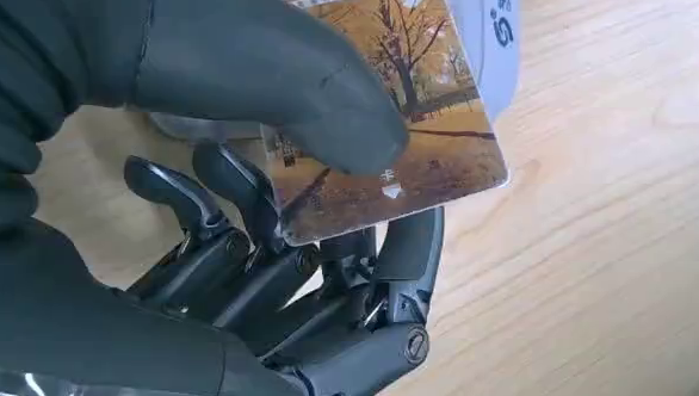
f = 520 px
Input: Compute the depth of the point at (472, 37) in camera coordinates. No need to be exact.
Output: Around 21 cm
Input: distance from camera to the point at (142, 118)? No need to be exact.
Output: Around 19 cm
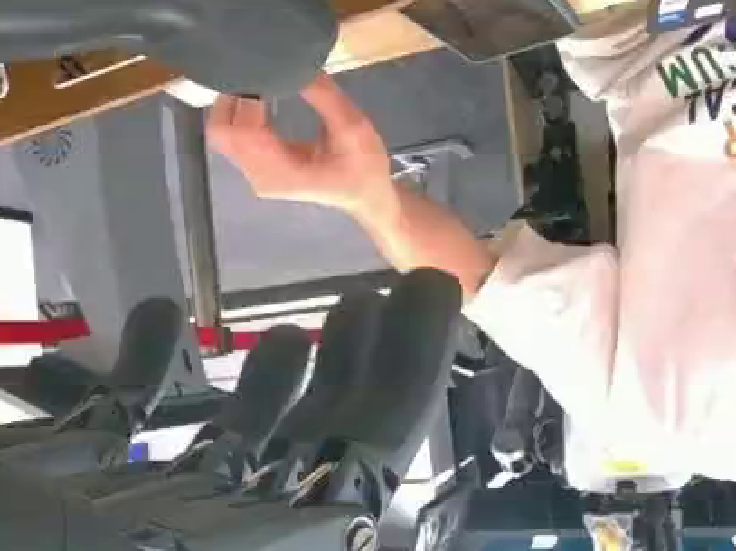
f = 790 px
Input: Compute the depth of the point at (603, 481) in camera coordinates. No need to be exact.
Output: Around 194 cm
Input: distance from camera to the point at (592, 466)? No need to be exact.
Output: Around 194 cm
